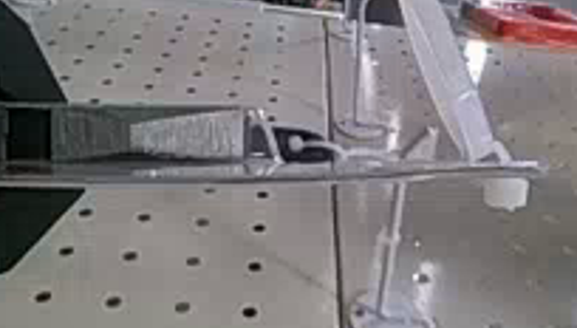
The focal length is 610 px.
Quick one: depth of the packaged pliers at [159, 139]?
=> Estimated at 11.1 centimeters.
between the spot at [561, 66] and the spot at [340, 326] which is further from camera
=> The spot at [561, 66] is farther.
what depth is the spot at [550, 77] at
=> Approximately 51.6 centimeters.
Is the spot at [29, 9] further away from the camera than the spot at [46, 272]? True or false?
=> True.
